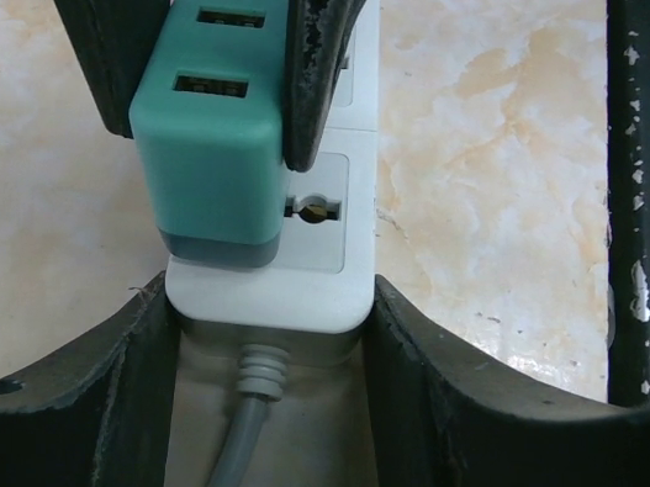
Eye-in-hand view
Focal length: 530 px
Query: In the picture, if the white power strip slid a little to the right, would the sideways gap between the white power strip and the plug widen?
Result: yes
Query: To help a person at the camera spot the plug, should I tell them it's right or left of the white power strip?
Result: left
Query: Moving your eyes upward from the bottom of the picture, which do you hit first: the white power strip or the plug?
Result: the white power strip
